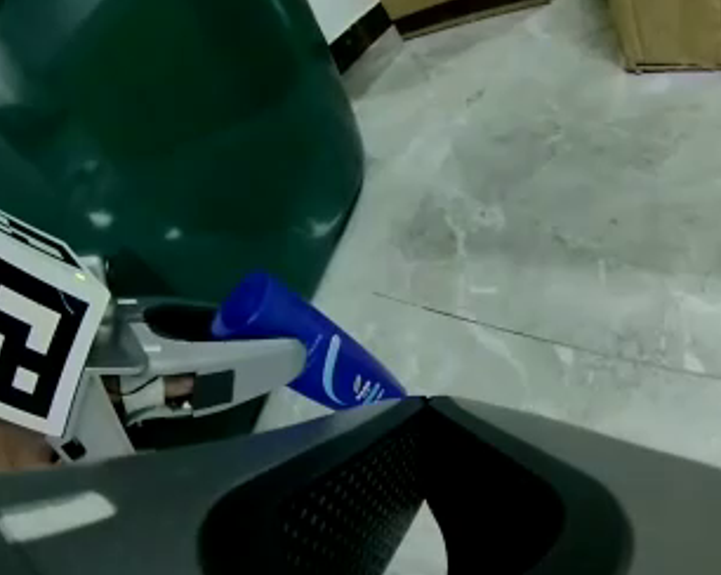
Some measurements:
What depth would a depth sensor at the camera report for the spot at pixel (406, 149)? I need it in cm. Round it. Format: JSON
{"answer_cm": 53}
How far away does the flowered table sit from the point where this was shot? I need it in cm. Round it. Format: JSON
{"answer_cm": null}
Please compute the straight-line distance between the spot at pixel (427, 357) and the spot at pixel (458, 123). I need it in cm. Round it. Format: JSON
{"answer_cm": 37}
